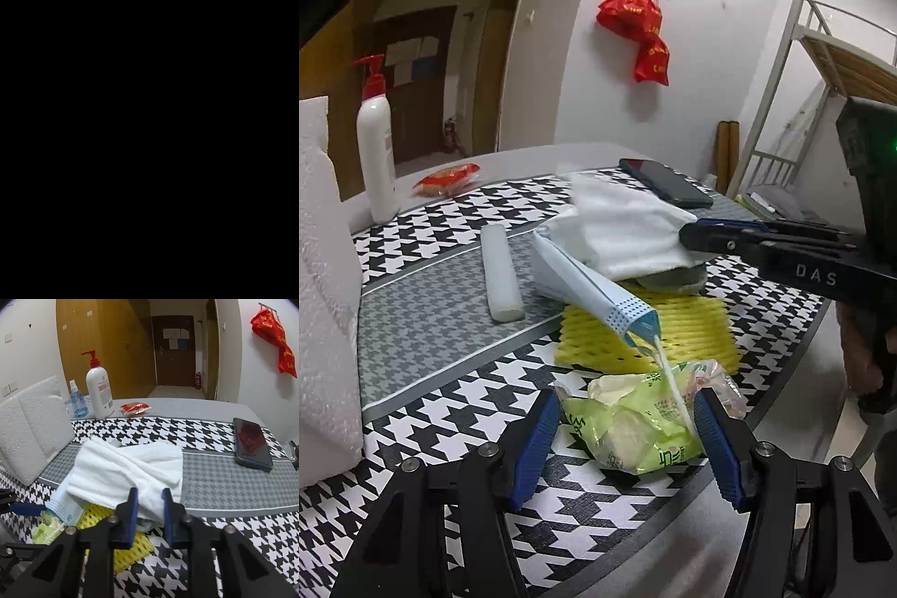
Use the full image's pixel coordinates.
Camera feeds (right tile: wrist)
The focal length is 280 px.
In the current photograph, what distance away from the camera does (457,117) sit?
8.366 ft

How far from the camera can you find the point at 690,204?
320 millimetres

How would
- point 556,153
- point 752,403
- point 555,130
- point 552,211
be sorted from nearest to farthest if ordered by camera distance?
point 752,403
point 552,211
point 556,153
point 555,130

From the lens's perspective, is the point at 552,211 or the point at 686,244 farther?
the point at 552,211

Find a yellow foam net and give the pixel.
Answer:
[680,331]

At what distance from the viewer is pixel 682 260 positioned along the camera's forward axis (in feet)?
0.48

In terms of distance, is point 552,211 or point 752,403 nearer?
point 752,403

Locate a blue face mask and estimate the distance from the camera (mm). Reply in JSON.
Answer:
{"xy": [588, 285], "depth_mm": 123}

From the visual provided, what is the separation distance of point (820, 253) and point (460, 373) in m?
0.17

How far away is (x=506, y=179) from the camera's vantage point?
0.31 m

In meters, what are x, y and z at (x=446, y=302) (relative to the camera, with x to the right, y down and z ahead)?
(-0.096, 0.001, 0.162)

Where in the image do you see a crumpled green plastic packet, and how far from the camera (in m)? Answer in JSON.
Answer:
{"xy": [638, 423], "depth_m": 0.092}

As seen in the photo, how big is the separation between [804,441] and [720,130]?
2.26m

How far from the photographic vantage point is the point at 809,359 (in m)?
0.17

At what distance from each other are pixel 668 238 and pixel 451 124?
3710 millimetres

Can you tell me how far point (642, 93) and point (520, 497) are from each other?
1662 mm

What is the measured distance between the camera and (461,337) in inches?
5.69

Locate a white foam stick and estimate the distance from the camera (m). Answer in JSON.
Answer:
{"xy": [500, 271], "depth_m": 0.176}

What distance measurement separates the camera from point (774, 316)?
0.20 meters

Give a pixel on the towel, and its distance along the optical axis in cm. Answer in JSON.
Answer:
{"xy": [624, 230], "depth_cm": 13.5}

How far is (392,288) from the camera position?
164 mm

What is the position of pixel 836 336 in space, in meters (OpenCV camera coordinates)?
(0.218, 0.030, 0.190)
